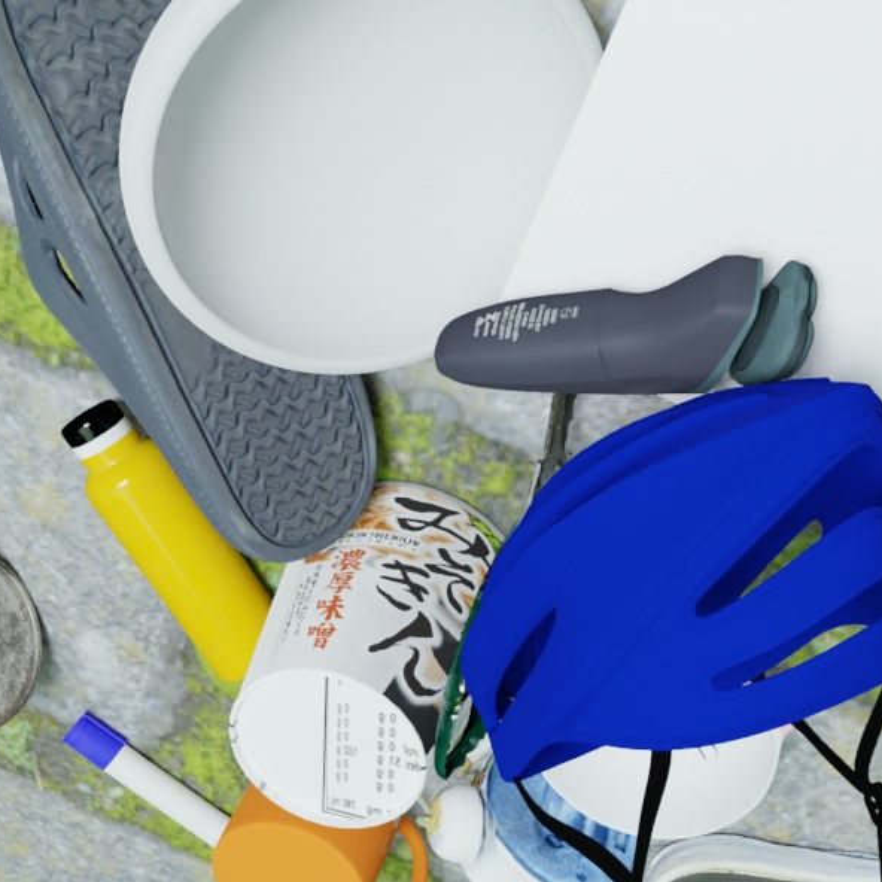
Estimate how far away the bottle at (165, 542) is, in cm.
65.2
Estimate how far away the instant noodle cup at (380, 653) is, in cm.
61.6
